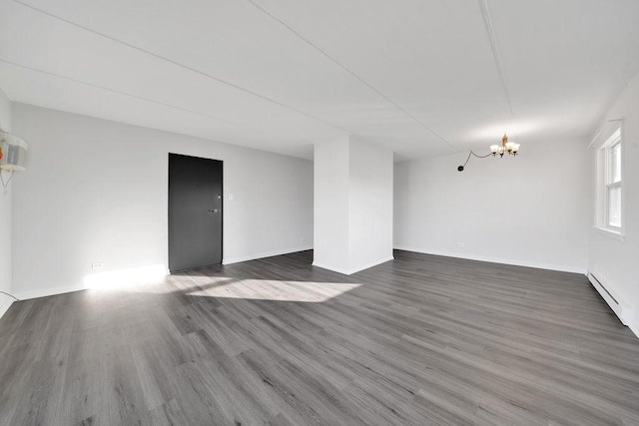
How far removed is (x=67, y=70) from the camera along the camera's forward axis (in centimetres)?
227

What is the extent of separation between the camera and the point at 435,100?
9.57 feet

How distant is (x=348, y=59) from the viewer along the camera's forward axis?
211 centimetres

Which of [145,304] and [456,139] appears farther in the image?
[456,139]

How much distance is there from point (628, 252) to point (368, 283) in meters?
2.87

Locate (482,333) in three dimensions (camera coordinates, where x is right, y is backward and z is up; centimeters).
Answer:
(157, -228, -116)

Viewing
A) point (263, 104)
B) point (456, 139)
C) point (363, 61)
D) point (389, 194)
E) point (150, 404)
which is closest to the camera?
point (150, 404)

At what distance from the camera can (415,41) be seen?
6.16 ft

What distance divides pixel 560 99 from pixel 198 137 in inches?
215

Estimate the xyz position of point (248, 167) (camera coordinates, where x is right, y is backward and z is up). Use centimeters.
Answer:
(-160, -530, 103)

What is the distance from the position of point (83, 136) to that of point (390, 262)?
569 cm

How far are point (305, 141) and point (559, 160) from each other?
16.2 ft

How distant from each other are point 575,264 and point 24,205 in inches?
343

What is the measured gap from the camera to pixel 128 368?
178 cm

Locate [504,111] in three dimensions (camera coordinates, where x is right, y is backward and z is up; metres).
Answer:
(2.52, -3.22, 1.38)

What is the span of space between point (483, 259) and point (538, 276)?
125 cm

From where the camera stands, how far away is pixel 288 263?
5031 mm

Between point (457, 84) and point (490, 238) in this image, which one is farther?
point (490, 238)

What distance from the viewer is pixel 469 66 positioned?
2.21 metres

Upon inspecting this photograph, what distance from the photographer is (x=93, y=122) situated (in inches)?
137

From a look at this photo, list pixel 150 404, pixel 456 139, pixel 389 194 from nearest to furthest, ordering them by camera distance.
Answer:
pixel 150 404 → pixel 456 139 → pixel 389 194

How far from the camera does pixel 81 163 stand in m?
3.40

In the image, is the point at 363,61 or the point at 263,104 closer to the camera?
the point at 363,61
